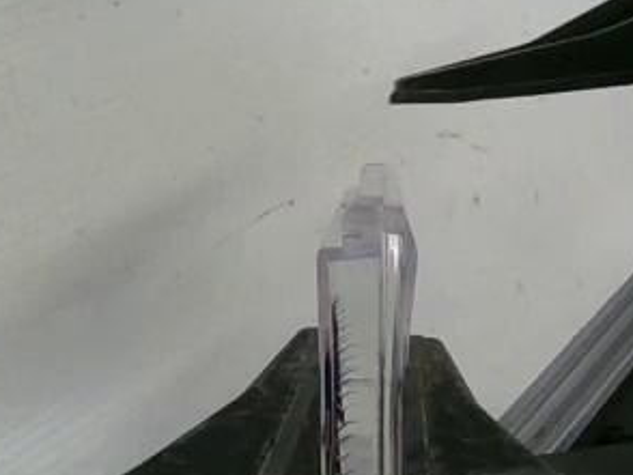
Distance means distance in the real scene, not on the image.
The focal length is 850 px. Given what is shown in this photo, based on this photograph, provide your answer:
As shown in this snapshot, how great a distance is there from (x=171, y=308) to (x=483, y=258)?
17.6 cm

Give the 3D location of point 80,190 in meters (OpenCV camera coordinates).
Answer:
(-0.077, -0.015, 0.287)

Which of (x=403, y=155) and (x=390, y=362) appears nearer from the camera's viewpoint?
(x=390, y=362)

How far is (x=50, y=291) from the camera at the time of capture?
0.28 meters

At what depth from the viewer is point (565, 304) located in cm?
46.3

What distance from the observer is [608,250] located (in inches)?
19.46

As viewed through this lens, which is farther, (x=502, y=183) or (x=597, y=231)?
(x=597, y=231)

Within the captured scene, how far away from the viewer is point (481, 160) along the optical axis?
420mm

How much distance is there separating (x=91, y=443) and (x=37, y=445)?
0.02 meters

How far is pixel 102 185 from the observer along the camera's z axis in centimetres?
29.2

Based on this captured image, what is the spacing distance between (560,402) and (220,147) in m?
0.25

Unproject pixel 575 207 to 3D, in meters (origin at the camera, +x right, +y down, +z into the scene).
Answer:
(0.149, -0.017, 0.473)

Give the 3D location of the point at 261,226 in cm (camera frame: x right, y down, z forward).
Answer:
(-2.1, -0.4, 33.3)

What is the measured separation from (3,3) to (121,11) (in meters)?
0.04

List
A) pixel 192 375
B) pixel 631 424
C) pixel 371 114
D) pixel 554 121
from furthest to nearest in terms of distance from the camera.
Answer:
1. pixel 631 424
2. pixel 554 121
3. pixel 371 114
4. pixel 192 375

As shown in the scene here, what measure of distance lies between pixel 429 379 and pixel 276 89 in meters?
0.24

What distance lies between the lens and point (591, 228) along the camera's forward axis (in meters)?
0.48

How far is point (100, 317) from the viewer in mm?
290

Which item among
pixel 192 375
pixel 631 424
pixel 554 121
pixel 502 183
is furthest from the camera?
pixel 631 424

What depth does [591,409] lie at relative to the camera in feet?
1.54

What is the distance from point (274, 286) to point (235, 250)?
0.02 metres

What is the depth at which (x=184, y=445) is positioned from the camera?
0.10 meters

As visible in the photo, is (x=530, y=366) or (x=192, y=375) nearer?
(x=192, y=375)
